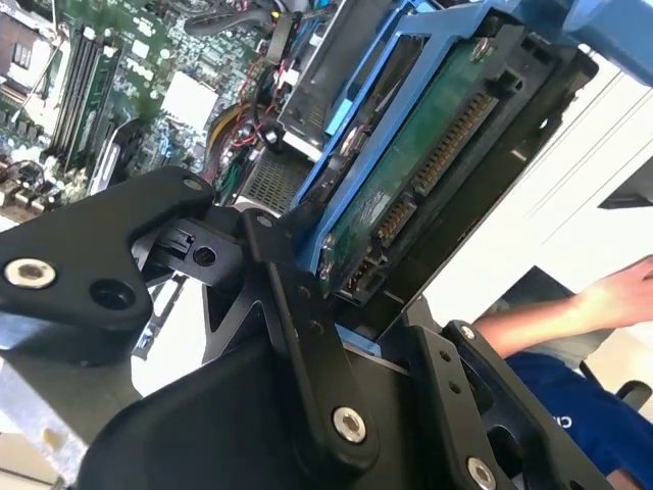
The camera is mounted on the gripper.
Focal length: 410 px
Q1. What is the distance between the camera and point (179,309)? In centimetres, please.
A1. roughly 36.9 cm

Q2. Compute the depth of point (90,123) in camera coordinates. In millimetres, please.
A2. roughly 428 mm

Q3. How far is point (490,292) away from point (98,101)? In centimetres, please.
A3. roughly 53.9 cm

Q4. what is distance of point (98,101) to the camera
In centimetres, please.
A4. roughly 41.8 cm

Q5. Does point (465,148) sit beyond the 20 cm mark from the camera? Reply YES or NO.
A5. NO

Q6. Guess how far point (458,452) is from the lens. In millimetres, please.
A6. roughly 73 mm

